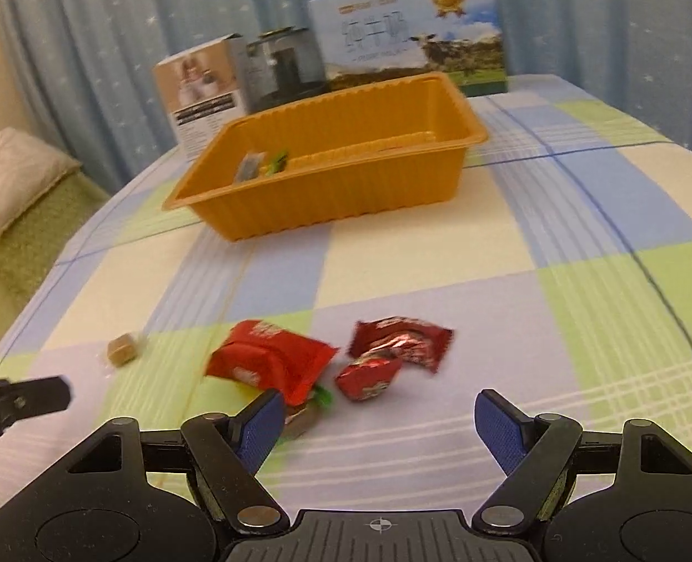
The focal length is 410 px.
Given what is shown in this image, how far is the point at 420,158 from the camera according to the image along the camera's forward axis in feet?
0.996

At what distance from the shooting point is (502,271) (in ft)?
0.848

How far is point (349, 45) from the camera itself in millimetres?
558

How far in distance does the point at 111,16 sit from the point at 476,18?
44.28 inches

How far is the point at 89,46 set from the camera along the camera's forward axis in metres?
1.007

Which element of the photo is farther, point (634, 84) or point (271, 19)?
point (271, 19)

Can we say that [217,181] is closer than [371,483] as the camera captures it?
No

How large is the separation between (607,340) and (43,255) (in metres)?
1.351

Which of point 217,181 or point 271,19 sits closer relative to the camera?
point 217,181

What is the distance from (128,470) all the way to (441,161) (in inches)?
11.66

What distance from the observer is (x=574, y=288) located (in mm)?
228

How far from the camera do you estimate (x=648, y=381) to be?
0.162m

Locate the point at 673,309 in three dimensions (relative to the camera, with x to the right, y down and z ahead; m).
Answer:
(0.192, 0.015, 0.189)

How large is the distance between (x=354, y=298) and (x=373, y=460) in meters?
0.120

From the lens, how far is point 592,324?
7.94 inches

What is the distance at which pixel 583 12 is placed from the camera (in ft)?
1.899

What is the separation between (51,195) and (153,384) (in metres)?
1.188

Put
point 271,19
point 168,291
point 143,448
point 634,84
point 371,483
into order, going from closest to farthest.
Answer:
point 143,448 → point 371,483 → point 168,291 → point 634,84 → point 271,19

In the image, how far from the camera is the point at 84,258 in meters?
0.473

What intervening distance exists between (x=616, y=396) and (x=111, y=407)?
1.011 feet

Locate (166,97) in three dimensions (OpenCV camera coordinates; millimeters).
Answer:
(-307, -309, 607)

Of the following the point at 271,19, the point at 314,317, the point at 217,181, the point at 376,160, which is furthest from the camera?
the point at 271,19

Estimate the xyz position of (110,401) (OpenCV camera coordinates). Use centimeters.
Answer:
(-16.9, 8.3, 25.3)
